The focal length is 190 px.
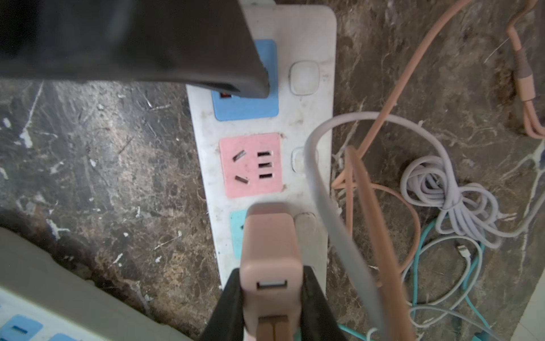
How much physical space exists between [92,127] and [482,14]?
275mm

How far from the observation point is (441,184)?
6.34 inches

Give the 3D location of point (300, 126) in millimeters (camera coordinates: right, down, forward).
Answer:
(15, -22, 107)

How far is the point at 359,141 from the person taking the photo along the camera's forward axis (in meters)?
0.150

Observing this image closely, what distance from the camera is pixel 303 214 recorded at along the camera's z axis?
12.2cm

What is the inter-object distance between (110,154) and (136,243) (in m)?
0.064

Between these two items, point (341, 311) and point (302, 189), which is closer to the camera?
point (302, 189)

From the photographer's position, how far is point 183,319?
171mm

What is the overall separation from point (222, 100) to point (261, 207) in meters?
0.059

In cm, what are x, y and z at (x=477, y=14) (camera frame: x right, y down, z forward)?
(14.8, -10.5, 13.8)

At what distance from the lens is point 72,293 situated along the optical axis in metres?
0.128

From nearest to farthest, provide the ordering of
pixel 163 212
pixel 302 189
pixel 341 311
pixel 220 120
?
pixel 220 120 < pixel 302 189 < pixel 163 212 < pixel 341 311

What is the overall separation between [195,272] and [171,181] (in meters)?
0.077

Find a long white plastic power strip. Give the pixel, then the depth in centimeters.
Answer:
(309,124), 10.7 centimeters

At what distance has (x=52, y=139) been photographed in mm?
113

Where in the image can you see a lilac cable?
(312, 168)

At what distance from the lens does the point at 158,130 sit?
0.122 metres

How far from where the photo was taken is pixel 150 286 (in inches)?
6.09

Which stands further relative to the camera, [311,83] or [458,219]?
[458,219]

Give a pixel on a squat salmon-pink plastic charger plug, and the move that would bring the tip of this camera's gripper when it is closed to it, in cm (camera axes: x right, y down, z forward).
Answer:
(270, 245), offset (0.0, -1.9, -1.2)
